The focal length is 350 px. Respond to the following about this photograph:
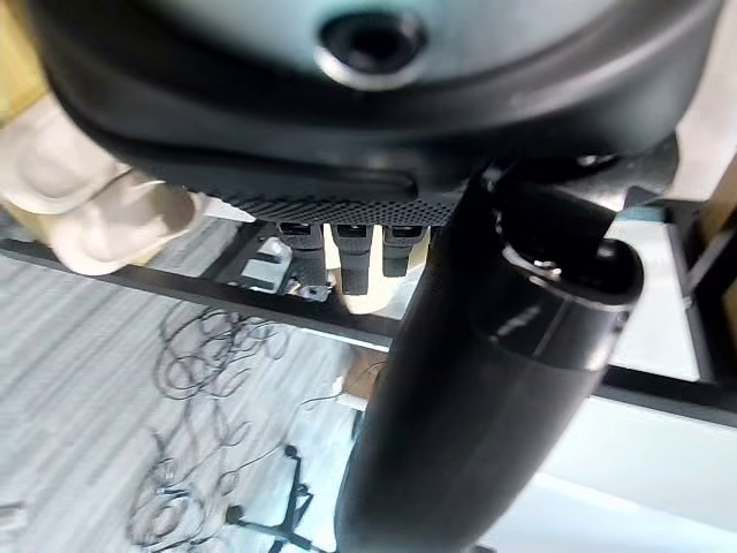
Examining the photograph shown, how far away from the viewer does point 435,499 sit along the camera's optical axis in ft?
0.203

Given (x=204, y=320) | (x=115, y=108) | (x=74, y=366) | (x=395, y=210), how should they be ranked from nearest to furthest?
(x=115, y=108)
(x=395, y=210)
(x=74, y=366)
(x=204, y=320)

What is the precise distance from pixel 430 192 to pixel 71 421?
3.187 ft

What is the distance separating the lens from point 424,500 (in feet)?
0.205

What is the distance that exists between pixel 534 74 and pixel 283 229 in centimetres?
9.6

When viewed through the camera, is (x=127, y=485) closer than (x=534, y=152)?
No

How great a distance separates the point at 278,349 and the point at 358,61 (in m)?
1.382

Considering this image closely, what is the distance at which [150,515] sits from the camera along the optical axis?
95.0cm

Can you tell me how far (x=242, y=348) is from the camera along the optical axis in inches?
45.67

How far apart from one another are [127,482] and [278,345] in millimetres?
588

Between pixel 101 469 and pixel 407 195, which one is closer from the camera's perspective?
pixel 407 195

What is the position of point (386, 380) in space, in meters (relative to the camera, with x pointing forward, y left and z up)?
(0.067, 0.000, -0.017)

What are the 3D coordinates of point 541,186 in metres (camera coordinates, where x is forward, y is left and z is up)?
(0.051, -0.023, 0.016)

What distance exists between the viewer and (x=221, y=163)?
0.055 m

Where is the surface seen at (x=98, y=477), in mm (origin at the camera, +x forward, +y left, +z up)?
(794, 658, -421)

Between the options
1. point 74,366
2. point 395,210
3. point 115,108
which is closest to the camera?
point 115,108

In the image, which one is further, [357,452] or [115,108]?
[357,452]

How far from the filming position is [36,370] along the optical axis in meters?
0.641

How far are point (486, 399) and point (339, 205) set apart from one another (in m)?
0.046

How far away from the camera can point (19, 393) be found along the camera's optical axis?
62.2 centimetres

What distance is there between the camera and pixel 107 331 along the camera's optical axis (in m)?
0.752

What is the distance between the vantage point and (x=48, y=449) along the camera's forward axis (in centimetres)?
68.8
